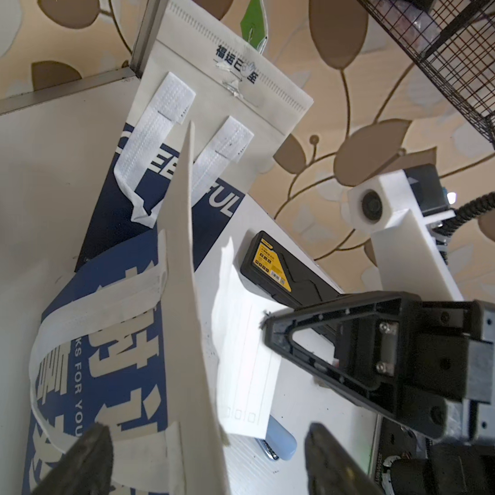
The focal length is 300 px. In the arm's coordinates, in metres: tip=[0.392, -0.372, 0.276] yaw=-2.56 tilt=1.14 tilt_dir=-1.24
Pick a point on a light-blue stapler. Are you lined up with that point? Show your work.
Light-blue stapler: at (281, 442)
Spot straight below the gripper: (127, 460)
Error right in the image ≈ 0.216 m
Error up in the image ≈ 0.032 m
Image right, in the arm's axes = (cos(yaw), sin(yaw)) = (cos(-2.56), sin(-2.56)) = (-0.836, -0.549)
Image up, in the arm's axes = (-sin(yaw), cos(yaw)) = (0.549, -0.836)
Move = error right * image right + error up * image up = 0.216 * (-0.836, -0.549) + 0.032 * (0.549, -0.836) = (-0.163, -0.145) m
Goal = tip + move = (0.392, -0.372) + (-0.163, -0.145) = (0.229, -0.517) m
Length of the move = sqrt((-0.163)^2 + (-0.145)^2) = 0.218 m
Lined up (within 0.02 m)? 0.218 >= 0.02, so no
